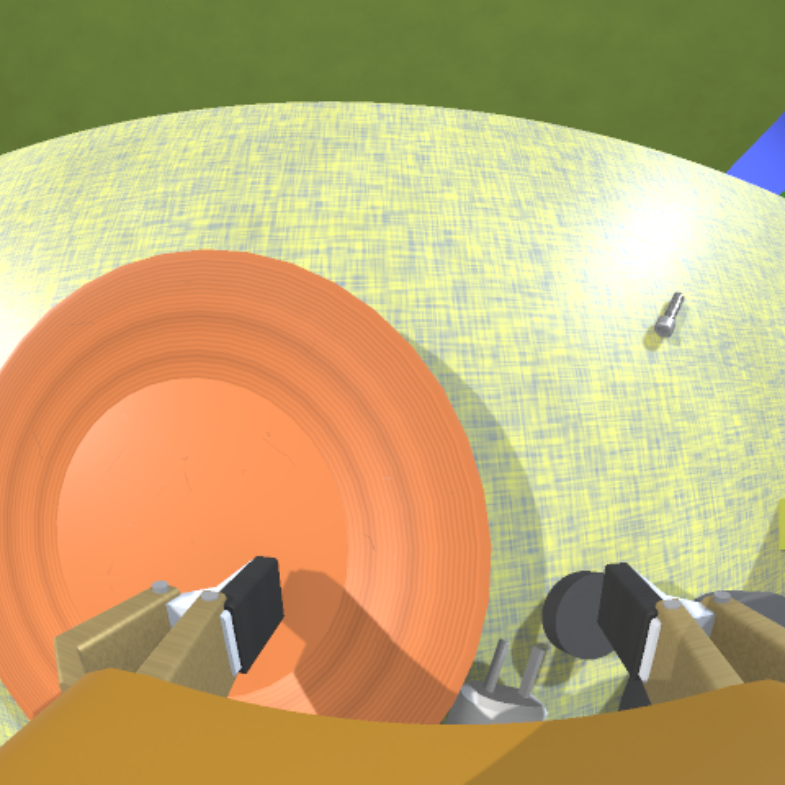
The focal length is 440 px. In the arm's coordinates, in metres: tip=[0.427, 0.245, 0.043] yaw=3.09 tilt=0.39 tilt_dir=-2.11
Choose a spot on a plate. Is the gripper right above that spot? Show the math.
Plate: pixel (223, 468)
Where the gripper would land: (438, 598)
Offset right in the image ≈ -0.071 m
Offset up in the image ≈ 0.036 m
Image right, in the arm's axes = (cos(yaw), sin(yaw)) = (cos(3.09), sin(3.09)) = (-0.999, 0.052)
Image up, in the arm's axes = (-sin(yaw), cos(yaw)) = (-0.052, -0.999)
Move = offset right * image right + offset up * image up = -0.071 * (-0.999, 0.052) + 0.036 * (-0.052, -0.999) = (0.069, -0.040) m
Goal = tip + move = (0.427, 0.245) + (0.069, -0.040) = (0.496, 0.205) m
Distance to move = sqrt(0.069^2 + (-0.040)^2) = 0.080 m
Lined up (within 0.02 m)? 0.080 >= 0.02, so no
